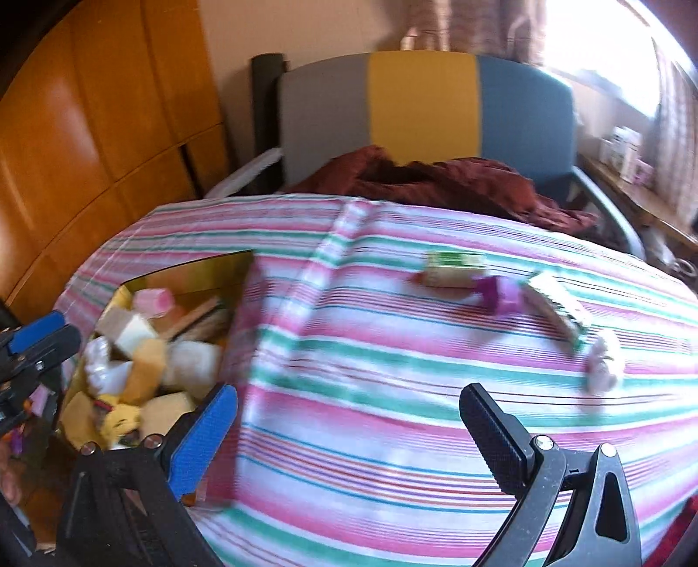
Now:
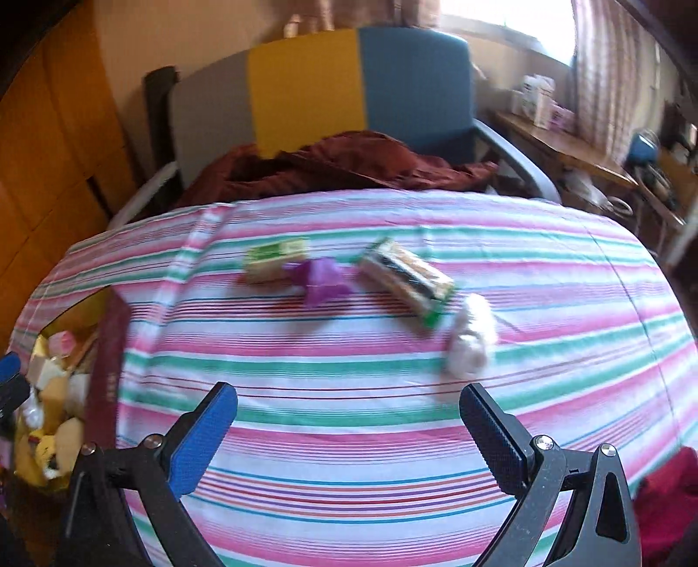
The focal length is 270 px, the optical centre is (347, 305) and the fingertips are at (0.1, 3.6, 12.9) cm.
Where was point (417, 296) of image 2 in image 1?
[570, 325]
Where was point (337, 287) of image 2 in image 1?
[517, 305]
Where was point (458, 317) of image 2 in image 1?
[596, 347]
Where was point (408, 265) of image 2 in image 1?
[561, 297]
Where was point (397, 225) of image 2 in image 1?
[539, 259]
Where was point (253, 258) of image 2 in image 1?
[437, 262]
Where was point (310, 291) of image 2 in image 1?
[498, 304]
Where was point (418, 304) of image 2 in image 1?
[571, 331]
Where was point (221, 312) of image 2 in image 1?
[394, 306]
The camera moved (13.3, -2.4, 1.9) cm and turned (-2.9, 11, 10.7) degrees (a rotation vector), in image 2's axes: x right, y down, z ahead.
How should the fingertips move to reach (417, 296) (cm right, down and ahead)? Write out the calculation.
Same point in image 1: (570, 325)
Lens distortion: too large to triangulate
Estimated depth ≈ 24.5 cm
Right of the camera ≈ 6.6 cm
Down from the camera ≈ -0.9 cm
From the fingertips = (right, down, depth) − fingertips = (6.6, -0.9, 24.5) − (0.1, 3.6, 12.9) = (6.5, -4.5, 11.6) cm
Between the fingers? no
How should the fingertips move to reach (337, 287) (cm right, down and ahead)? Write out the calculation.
Same point in image 1: (517, 305)
Lens distortion: too large to triangulate
Estimated depth ≈ 25.3 cm
Right of the camera = (x − centre x) × depth ÷ focal length = (337 − 347) × 25.3 ÷ 270 = -0.9 cm
Down from the camera = (y − centre y) × depth ÷ focal length = (287 − 305) × 25.3 ÷ 270 = -1.7 cm
From the fingertips = (right, down, depth) − fingertips = (-0.9, -1.7, 25.3) − (0.1, 3.6, 12.9) = (-1.0, -5.3, 12.4) cm
Between the fingers? no
